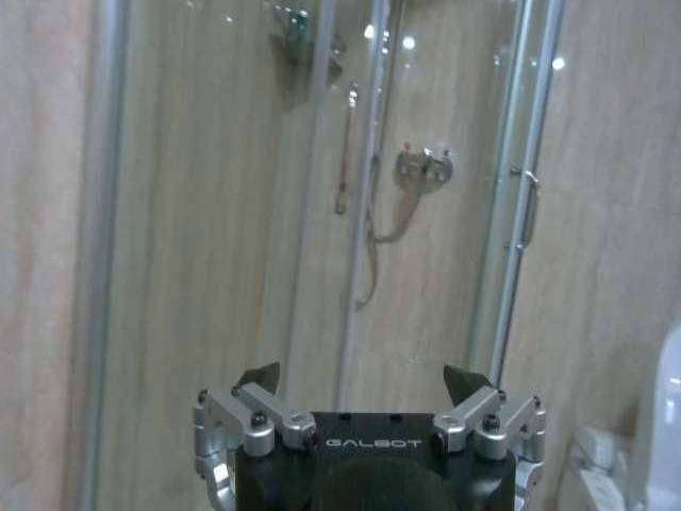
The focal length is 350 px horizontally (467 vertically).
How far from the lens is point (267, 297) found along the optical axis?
1.367m

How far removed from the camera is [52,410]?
57.2cm

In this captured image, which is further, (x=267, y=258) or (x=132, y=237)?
(x=267, y=258)

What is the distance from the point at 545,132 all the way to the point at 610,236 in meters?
0.358

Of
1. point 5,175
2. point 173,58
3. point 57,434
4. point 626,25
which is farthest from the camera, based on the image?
point 626,25

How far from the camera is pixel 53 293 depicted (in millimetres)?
548

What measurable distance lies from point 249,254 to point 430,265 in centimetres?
65.4

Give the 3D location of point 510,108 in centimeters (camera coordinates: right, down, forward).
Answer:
(55.8, -38.5, 120.1)

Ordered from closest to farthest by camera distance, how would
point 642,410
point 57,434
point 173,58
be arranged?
point 57,434 → point 173,58 → point 642,410

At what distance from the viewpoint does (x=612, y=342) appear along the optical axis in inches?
48.25

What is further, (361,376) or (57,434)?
(361,376)

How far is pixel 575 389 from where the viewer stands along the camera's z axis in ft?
4.092

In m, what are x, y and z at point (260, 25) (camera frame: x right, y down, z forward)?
(-0.271, -0.533, 1.065)

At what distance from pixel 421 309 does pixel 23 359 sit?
3.597ft

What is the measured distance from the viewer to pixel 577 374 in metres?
1.244

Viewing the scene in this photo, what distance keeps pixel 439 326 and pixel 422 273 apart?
0.162m

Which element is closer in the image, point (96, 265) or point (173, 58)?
point (96, 265)

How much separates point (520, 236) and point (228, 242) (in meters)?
0.812

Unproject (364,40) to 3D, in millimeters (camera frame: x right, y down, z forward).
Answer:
(25, -247, 531)

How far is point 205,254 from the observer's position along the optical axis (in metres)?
0.918

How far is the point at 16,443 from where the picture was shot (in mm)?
525

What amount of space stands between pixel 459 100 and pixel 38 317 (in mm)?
1245

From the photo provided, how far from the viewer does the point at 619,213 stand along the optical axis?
120.5cm
